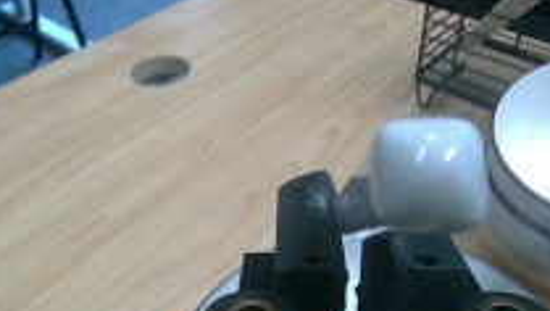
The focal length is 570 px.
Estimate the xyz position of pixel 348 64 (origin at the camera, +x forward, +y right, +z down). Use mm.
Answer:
(497, 64, -77)

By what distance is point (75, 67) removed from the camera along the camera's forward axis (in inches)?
19.88

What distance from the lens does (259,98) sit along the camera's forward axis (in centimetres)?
46.0

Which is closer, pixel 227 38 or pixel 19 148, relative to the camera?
pixel 19 148

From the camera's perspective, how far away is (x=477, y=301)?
2.90 inches

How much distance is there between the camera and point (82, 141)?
42.3 cm

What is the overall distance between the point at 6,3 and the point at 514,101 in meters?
2.006

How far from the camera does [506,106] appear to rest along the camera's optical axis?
0.949 feet

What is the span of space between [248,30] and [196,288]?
0.990 feet

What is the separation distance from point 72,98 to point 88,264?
0.181 metres

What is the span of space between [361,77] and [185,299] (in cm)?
25.2

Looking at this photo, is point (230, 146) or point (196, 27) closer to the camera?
point (230, 146)

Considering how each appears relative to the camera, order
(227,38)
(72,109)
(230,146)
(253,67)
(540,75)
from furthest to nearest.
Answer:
(227,38) → (253,67) → (72,109) → (230,146) → (540,75)

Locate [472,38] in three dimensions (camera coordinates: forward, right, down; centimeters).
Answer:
(45.0, 15.4, -9.1)

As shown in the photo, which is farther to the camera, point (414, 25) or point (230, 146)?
point (414, 25)

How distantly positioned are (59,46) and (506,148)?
5.600ft

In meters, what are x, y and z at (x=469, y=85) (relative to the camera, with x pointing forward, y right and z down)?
(0.461, 0.157, -0.056)

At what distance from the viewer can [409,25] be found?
549mm

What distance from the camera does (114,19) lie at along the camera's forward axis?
195.4cm

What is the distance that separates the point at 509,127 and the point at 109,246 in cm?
23.3

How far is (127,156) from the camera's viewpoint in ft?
1.338

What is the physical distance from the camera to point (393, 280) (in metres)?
0.078

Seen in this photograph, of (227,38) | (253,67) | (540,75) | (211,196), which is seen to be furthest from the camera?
(227,38)
